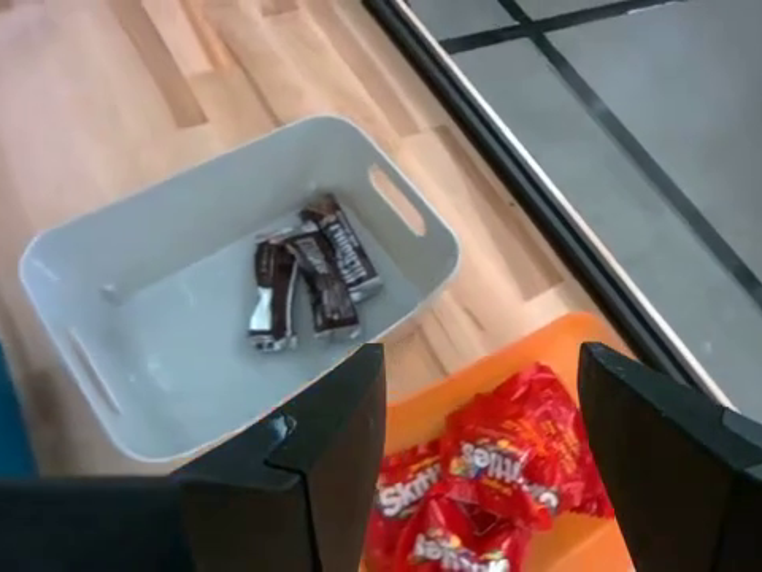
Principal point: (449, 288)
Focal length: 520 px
<question>The shiny red candy packet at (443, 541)'s position minus the fingertip position, in camera axes x right, y down, z forward, units of cm: what is it?</question>
<answer>[-1.2, 11.6, 15.8]</answer>
